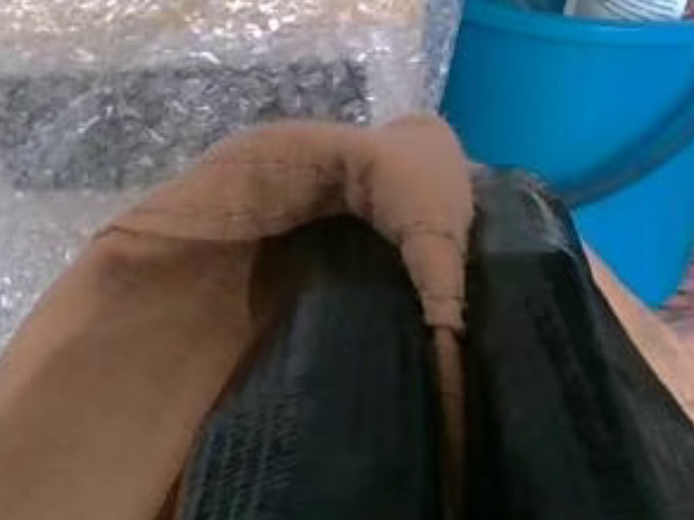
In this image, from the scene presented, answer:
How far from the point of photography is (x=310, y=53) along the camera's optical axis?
0.350 m

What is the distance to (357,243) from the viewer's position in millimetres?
78

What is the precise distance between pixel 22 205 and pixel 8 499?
28.4 centimetres

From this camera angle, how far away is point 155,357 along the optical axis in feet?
0.313

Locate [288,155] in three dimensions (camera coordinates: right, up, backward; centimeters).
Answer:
(-0.5, 0.9, -8.3)

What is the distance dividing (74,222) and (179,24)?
8.9cm

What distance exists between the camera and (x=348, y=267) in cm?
7.4

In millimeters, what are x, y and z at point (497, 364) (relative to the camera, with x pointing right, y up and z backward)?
(10, -7, -64)

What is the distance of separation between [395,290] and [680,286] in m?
0.735

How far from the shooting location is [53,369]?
98mm

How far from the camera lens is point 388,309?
0.068 metres

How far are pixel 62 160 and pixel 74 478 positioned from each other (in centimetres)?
27.9

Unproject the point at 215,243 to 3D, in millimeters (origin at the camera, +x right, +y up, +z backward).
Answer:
(-12, 2, -88)

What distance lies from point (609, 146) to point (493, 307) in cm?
55.7

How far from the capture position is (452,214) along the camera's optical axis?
0.074m

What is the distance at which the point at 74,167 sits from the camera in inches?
14.24

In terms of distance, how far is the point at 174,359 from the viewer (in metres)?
0.095
